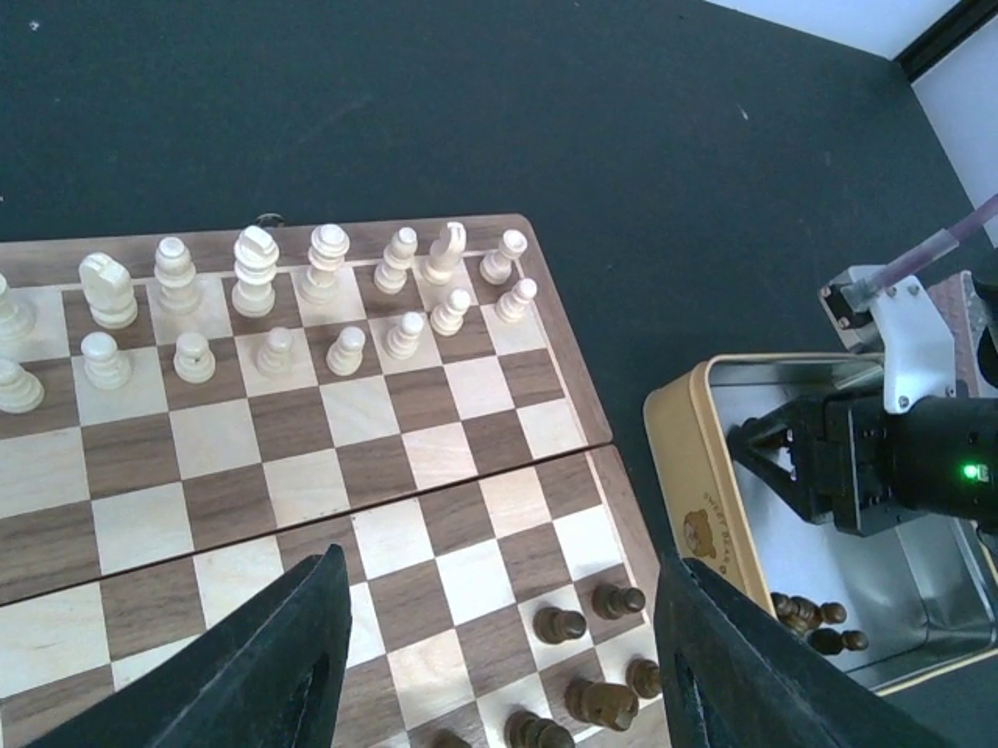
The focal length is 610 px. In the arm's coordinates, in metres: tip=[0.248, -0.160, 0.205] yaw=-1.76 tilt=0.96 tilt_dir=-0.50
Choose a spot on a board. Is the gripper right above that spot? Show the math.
Board: at (448, 655)
Spot straight below the gripper: (329, 637)
Offset right in the image ≈ 0.049 m
Offset up in the image ≈ -0.006 m
Image right, in the arm's axes = (cos(yaw), sin(yaw)) = (cos(-1.76), sin(-1.76)) = (-0.188, -0.982)
Image up, in the arm's axes = (-sin(yaw), cos(yaw)) = (0.982, -0.188)
Move = offset right × image right + offset up × image up = 0.049 × (-0.188, -0.982) + (-0.006) × (0.982, -0.188) = (-0.015, -0.047) m
Goal = tip + move = (0.248, -0.160) + (-0.015, -0.047) = (0.233, -0.207) m
Distance to move = √((-0.015)² + (-0.047)²) = 0.049 m
Lined up (within 0.02 m)? 0.049 ≥ 0.02, so no
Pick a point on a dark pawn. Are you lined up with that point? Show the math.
Dark pawn: at (555, 624)
Spot straight below the gripper: (329, 637)
Offset right in the image ≈ 0.090 m
Offset up in the image ≈ 0.007 m
Image right, in the arm's axes = (cos(yaw), sin(yaw)) = (cos(-1.76), sin(-1.76)) = (-0.188, -0.982)
Image up, in the arm's axes = (-sin(yaw), cos(yaw)) = (0.982, -0.188)
Move = offset right × image right + offset up × image up = 0.090 × (-0.188, -0.982) + 0.007 × (0.982, -0.188) = (-0.010, -0.090) m
Goal = tip + move = (0.248, -0.160) + (-0.010, -0.090) = (0.238, -0.250) m
Distance to move = √((-0.010)² + (-0.090)²) = 0.091 m
Lined up (within 0.02 m)? 0.091 ≥ 0.02, so no
